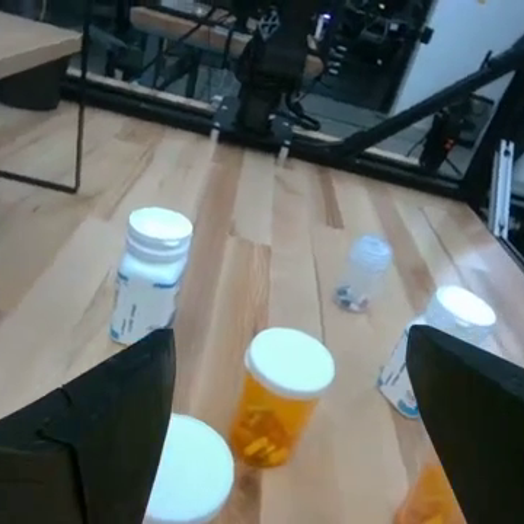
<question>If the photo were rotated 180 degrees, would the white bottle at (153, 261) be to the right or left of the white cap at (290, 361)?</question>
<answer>right</answer>
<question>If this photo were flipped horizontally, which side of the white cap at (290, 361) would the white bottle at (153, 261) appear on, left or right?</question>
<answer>right</answer>
